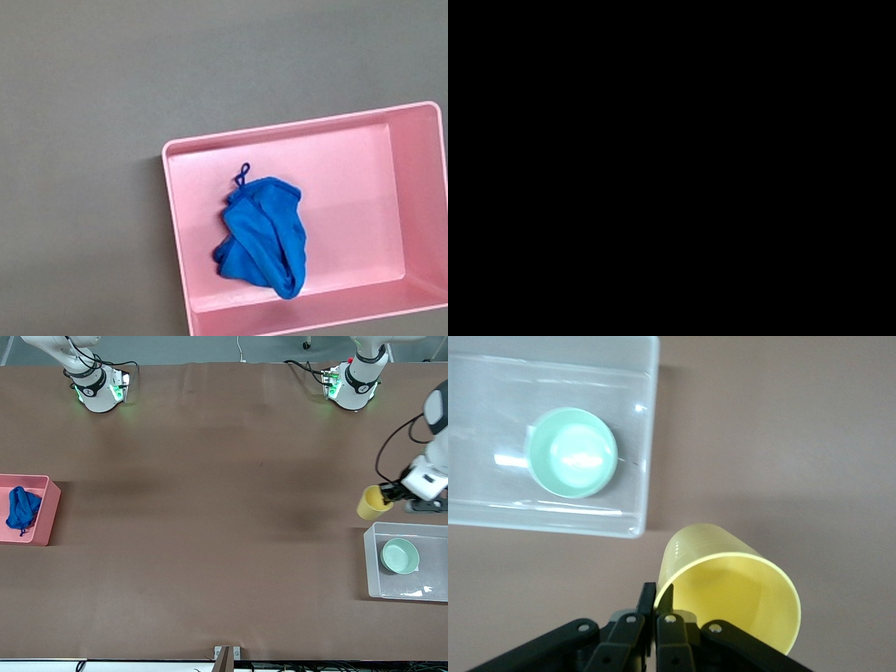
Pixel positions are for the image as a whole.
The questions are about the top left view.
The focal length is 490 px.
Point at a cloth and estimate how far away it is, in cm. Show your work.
Pixel: (261, 236)
Endpoints: (249, 283), (286, 182)
Apparent span = sqrt((286 - 249)^2 + (283 - 182)^2) = 108 px
Physical span ≈ 13.8 cm
Distance = focal length * physical span / apparent span = 490 * 13.8 / 108 = 62.6 cm
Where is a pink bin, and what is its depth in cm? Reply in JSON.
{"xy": [422, 211], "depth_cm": 60.3}
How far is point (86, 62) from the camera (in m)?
0.628
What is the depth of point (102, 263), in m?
0.651
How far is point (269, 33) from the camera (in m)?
0.630
